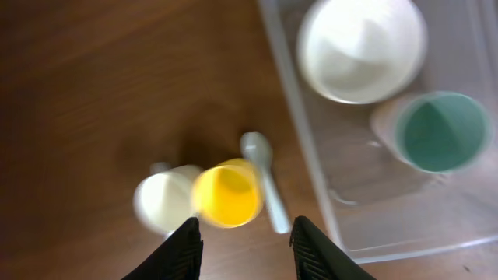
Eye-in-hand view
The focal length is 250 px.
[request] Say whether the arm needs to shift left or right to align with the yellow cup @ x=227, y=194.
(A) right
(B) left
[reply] B
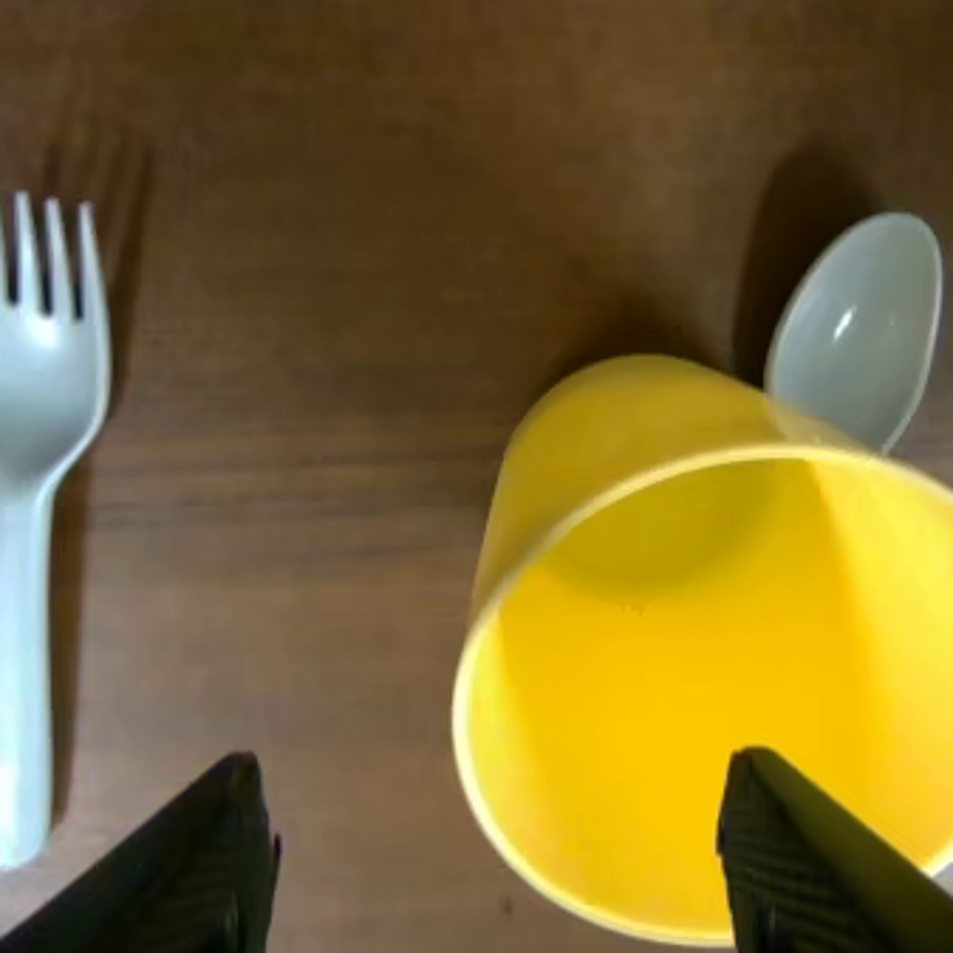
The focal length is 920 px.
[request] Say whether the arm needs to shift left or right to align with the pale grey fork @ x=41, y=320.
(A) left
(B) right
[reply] A
